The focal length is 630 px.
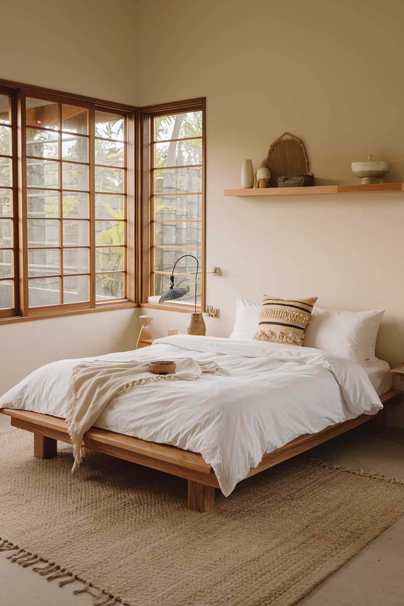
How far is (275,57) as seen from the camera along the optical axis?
5.05m

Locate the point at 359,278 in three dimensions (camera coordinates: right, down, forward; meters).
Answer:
(1.18, -0.19, 4.74)

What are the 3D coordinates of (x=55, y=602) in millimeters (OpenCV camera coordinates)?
(-563, 1147, 2430)

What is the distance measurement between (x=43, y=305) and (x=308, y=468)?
8.86ft

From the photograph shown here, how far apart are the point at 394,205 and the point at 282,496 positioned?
2282 millimetres

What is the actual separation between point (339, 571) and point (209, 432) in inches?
33.2

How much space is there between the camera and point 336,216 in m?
4.83

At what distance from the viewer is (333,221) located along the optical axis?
485 centimetres

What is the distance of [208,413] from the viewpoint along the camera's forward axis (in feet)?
10.3

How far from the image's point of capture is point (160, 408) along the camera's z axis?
10.9ft

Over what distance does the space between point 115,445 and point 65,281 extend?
247 centimetres

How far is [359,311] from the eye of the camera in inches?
186

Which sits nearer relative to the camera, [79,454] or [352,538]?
[352,538]

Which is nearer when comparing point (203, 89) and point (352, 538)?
point (352, 538)

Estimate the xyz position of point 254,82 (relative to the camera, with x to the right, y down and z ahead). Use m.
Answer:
(0.43, -1.81, 5.20)

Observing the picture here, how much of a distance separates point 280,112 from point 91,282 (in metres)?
2.21

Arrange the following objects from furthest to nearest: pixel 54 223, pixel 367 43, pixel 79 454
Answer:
pixel 54 223, pixel 367 43, pixel 79 454

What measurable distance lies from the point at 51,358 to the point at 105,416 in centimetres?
203

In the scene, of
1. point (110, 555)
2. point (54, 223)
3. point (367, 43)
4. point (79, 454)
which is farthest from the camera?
point (54, 223)

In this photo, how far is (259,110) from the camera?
17.0 ft

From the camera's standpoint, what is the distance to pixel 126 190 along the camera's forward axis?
20.1 feet

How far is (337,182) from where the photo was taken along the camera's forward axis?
4.78 metres
